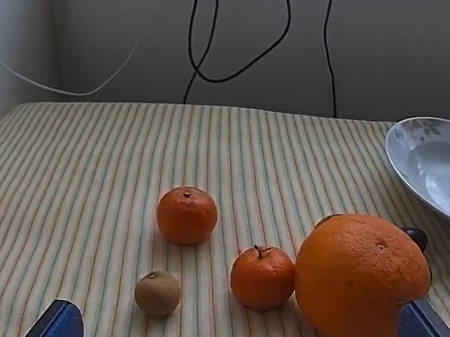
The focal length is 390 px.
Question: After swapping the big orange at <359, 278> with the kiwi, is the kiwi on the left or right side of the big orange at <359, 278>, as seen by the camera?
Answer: right

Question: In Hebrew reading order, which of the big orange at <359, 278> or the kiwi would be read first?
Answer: the big orange

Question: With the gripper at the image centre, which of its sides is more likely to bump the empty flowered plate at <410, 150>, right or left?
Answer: right

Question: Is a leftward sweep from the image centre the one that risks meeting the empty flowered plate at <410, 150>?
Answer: no

